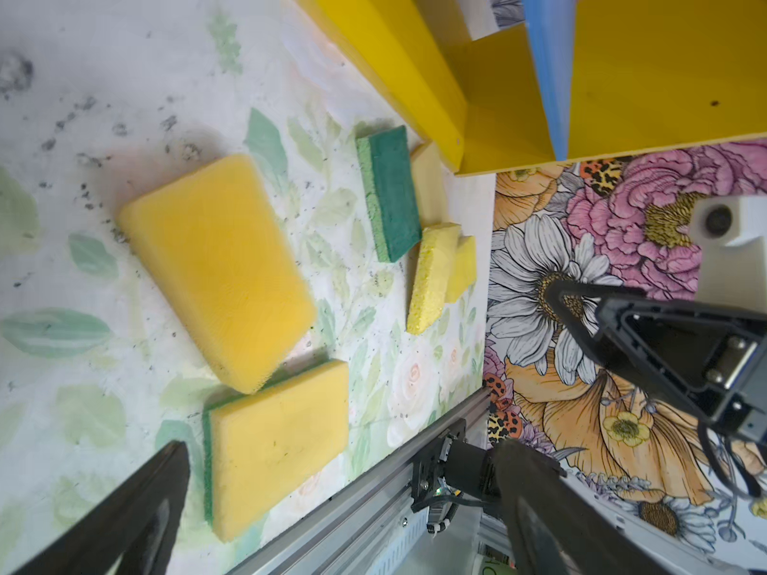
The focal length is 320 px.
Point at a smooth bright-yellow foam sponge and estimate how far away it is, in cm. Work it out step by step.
Pixel: (201, 228)
Edges: (180, 179), (271, 372)
Span in pixels = sqrt((271 - 180)^2 + (372 - 179)^2) = 213 px
Real span ≈ 11.0 cm
Distance = focal length * real span / span in pixels = 320 * 11.0 / 213 = 16.5 cm
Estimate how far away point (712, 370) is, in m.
0.19
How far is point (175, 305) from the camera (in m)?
0.16
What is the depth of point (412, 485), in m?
0.43
